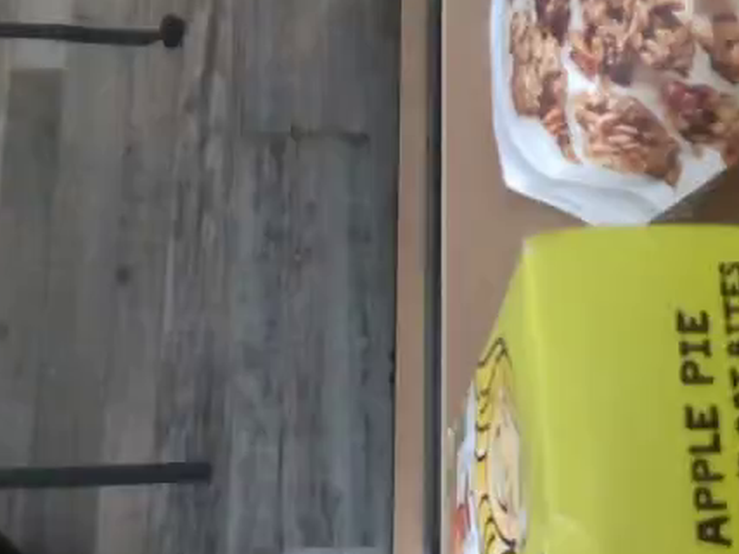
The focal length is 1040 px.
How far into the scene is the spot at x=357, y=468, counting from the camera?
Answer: It's about 38.9 in away.
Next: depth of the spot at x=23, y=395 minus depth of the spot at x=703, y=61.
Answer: Just about 31.7 in.
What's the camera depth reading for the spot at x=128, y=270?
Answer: The spot at x=128, y=270 sits about 41.3 in away.
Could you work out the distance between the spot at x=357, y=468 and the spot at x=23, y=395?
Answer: Estimated: 12.7 in.
